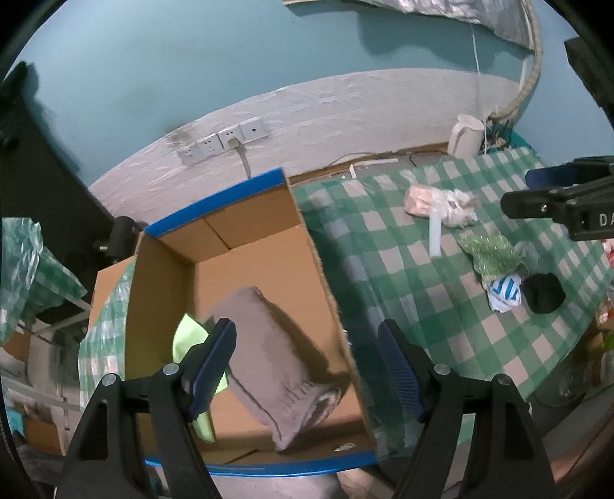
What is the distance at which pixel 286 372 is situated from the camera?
200 mm

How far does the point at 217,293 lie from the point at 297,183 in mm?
719

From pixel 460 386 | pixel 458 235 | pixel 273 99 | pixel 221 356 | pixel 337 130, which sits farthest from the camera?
pixel 337 130

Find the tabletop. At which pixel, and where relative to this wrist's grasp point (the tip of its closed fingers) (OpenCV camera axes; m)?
(384, 261), offset (0.099, -0.031, 0.155)

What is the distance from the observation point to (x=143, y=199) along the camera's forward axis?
2.713 ft

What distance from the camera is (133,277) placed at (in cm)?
23.9

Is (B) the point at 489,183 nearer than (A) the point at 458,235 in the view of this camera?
No

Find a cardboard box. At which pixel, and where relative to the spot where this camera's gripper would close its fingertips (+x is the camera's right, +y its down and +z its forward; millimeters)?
(246,246), offset (-93, -55, 230)

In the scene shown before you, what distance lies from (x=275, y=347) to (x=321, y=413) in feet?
0.281

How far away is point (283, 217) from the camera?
1.102 ft

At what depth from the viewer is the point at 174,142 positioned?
675 mm

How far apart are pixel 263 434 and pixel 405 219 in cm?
34.6

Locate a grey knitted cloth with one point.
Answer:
(276, 369)

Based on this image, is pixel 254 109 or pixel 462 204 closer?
pixel 462 204

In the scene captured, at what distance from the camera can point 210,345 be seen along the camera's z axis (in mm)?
85

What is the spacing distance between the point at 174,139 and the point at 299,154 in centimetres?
48.4

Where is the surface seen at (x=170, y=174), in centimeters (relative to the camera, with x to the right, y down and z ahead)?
(-53.1, -33.4, 77.6)

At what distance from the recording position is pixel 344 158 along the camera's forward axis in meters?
0.900

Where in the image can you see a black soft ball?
(543, 294)

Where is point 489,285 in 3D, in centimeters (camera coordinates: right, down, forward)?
(23.4, 3.4, 23.2)

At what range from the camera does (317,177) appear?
93.7 cm

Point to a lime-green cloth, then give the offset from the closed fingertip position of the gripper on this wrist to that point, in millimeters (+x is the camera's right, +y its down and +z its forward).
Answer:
(188,338), offset (-140, 61, 116)
